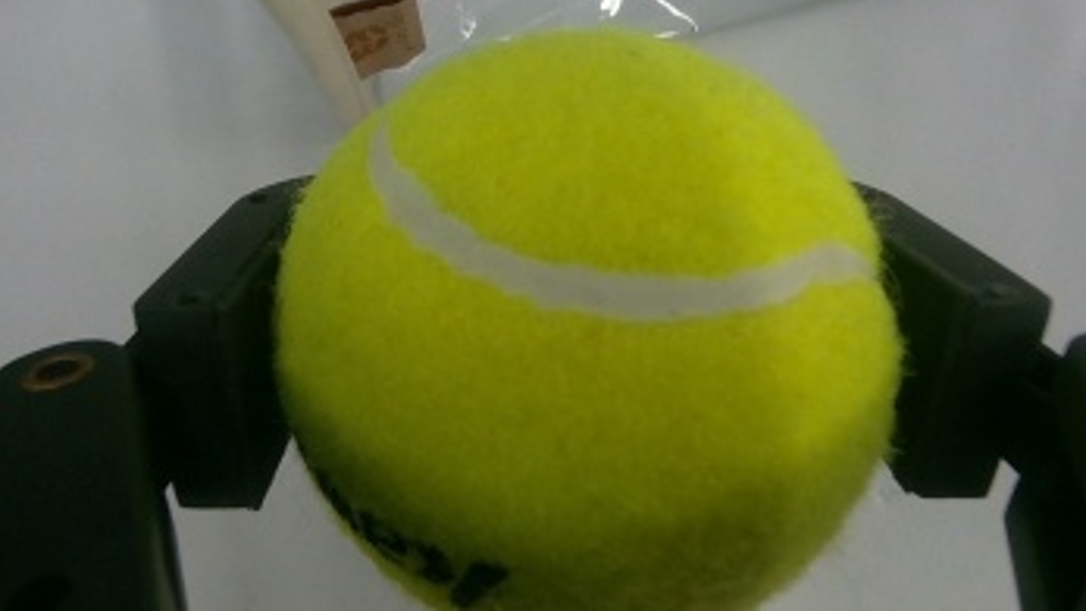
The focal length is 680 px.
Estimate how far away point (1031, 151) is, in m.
0.170
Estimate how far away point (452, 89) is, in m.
0.075
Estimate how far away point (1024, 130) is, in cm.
17.1
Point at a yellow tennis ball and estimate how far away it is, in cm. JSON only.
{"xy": [589, 349], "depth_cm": 6.0}
